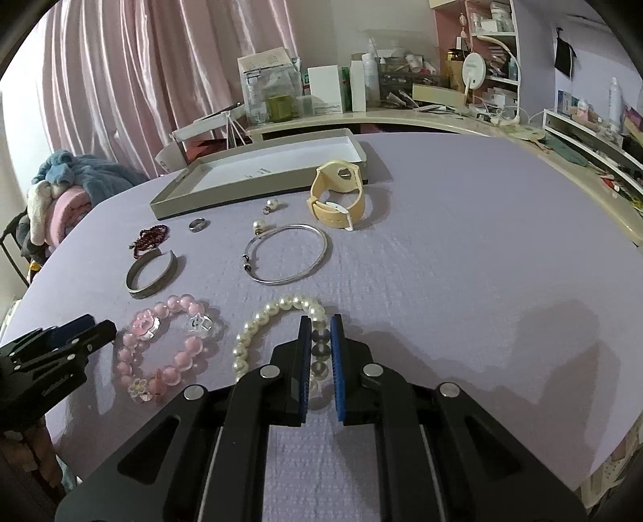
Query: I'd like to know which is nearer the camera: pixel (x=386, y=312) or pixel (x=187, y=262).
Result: pixel (x=386, y=312)
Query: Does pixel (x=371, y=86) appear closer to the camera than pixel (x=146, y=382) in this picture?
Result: nope
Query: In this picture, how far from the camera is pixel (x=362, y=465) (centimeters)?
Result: 8.4 cm
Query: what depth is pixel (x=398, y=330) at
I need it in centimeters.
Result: 13.7 cm
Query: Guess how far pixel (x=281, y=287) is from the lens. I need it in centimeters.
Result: 17.5 cm
